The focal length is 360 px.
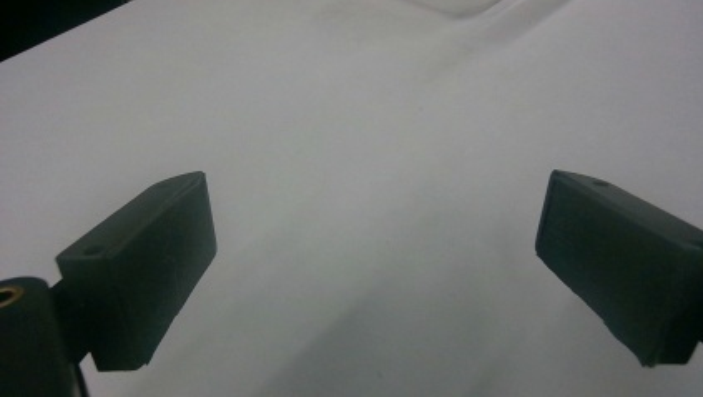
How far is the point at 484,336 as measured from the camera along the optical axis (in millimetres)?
113

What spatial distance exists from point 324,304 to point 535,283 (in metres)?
0.073

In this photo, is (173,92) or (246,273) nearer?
(246,273)

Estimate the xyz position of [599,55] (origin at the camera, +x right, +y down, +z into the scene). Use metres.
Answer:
(0.131, -0.075, 0.188)

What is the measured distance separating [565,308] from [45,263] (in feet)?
0.696

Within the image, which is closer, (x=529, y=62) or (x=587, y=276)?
(x=587, y=276)

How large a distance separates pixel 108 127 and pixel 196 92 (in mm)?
57

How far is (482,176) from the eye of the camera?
152 mm

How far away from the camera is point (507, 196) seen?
5.65 inches

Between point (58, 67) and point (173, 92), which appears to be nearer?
point (173, 92)

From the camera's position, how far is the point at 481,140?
16.5 cm

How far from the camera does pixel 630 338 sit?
2.71 inches

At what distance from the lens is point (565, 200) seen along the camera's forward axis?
0.278 ft

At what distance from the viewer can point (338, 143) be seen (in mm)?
179

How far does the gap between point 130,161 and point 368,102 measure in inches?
5.30

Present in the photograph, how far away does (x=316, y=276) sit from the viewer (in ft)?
0.446

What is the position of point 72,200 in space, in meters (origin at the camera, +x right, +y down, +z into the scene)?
(-0.145, 0.001, 0.187)

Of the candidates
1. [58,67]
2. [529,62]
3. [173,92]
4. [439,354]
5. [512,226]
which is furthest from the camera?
[58,67]

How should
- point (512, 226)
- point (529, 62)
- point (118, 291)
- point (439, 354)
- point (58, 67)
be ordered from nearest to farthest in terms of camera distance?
1. point (118, 291)
2. point (439, 354)
3. point (512, 226)
4. point (529, 62)
5. point (58, 67)

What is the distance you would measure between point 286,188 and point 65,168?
13.9 cm

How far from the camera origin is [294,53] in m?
0.241

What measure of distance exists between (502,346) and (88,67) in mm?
337

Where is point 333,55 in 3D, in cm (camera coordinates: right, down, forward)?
(-1.2, -9.2, 23.1)
